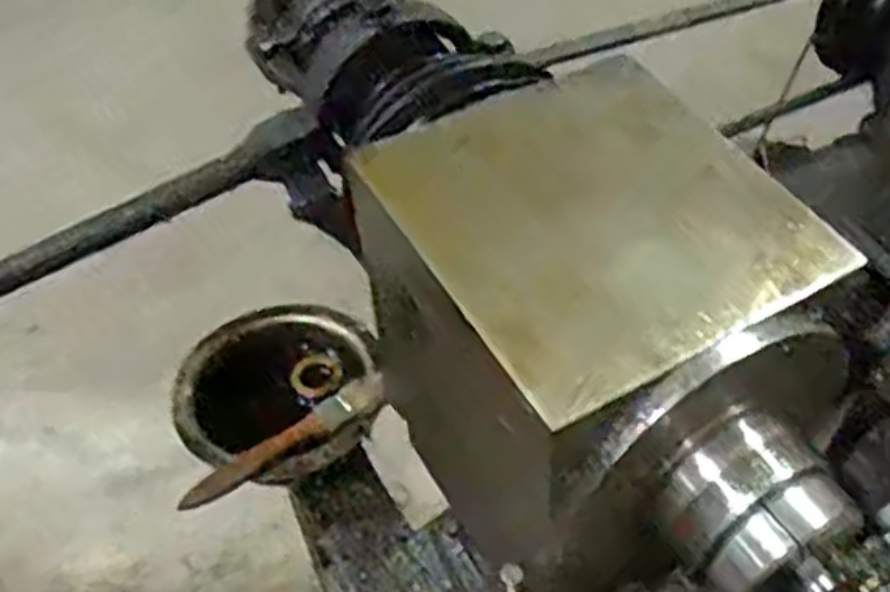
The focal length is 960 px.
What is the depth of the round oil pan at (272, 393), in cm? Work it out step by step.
Opposite edges: (171, 415), (375, 415)
True span across the view ~ 13.6 cm
Span in pixels = 375 - 171 = 204 px
Depth = focal length * true span / span in pixels = 960 * 13.6 / 204 = 64.0 cm
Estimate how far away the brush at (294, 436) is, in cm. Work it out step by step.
Opposite edges: (179, 501), (383, 389)
True span across the view ~ 14.4 cm
Span in pixels = sqrt((383 - 179)**2 + (501 - 389)**2) = 233 px
Depth = focal length * true span / span in pixels = 960 * 14.4 / 233 = 59.3 cm
